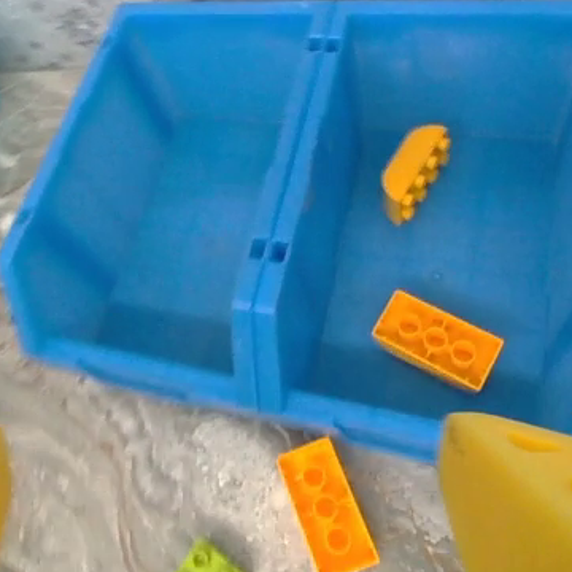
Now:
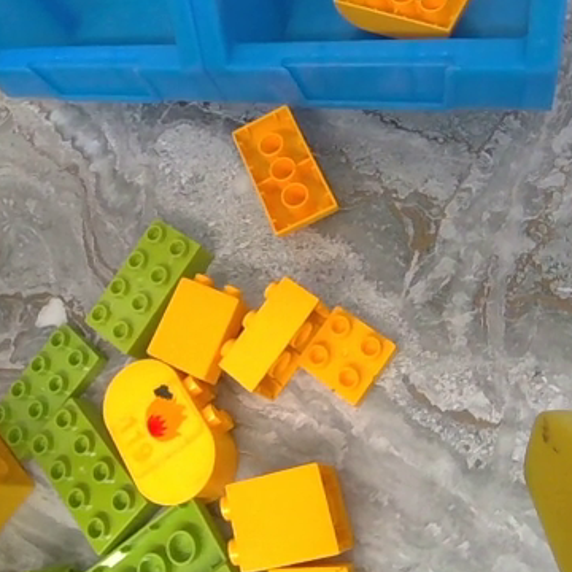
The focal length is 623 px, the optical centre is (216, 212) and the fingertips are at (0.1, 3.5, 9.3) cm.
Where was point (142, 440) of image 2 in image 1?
out of view
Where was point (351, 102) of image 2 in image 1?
[390, 449]
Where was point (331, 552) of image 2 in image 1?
out of view
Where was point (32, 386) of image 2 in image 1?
out of view
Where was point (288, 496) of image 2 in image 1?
out of view
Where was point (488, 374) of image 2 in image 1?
out of view
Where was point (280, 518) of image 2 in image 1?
out of view
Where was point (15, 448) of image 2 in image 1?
out of view
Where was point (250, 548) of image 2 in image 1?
out of view
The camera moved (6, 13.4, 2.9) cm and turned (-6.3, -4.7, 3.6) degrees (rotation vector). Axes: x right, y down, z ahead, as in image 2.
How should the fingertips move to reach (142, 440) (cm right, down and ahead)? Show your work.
In image 1: out of view, so can't triangulate
Depth by eye ≈ 26.2 cm
Right of the camera = (x − centre x) × depth / focal length = (142 − 216) × 26.2 / 623 = -3.1 cm
Down from the camera = (y − centre y) × depth / focal length = (440 − 212) × 26.2 / 623 = 9.6 cm
Offset = (right, down, depth) − fingertips = (-3.1, 9.6, 26.2) − (0.1, 3.5, 9.3) = (-3.2, 6.1, 16.9) cm
Between the fingers? no
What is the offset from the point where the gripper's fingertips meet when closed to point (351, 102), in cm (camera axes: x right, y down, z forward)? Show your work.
In image 1: (390, 449)
Lens distortion: small
Without the rotation = (390, 449) rotated by (6.3, 4.7, -3.6) degrees = (452, 366)
Parallax in y = 366 − 102 = 264 px
Pixels from centre = 366 − 212 = 154 px
Depth = (focal length × move down − pixels from centre × move ahead) / parallax = (623 × 13.4 − 154 × 2.9) / 264 = (8348.2 − 446.6) / 264 = 7901.6 / 264 = 29.9 cm
Right of the camera = (x − centre x) × depth / focal length = (351 − 216) × 29.9 / 623 = 6.5 cm
Down from the camera = (y − centre y) × depth / focal length = (102 − 212) × 29.9 / 623 = -5.3 cm
Offset = (right, down, depth) − fingertips = (6.5, -5.3, 29.9) − (0.1, 3.5, 9.3) = (6.4, -8.8, 20.6) cm
Between the fingers? no
